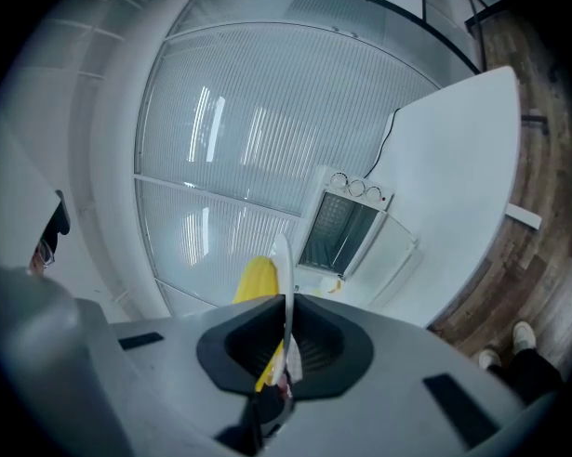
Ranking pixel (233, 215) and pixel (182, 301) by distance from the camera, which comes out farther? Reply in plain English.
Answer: Pixel (182, 301) is the farther one.
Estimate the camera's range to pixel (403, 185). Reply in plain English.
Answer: It's roughly 36.4 cm from the lens.
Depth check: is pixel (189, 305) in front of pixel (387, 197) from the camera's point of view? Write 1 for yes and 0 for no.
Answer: 0
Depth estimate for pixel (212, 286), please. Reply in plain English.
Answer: 105.5 cm.
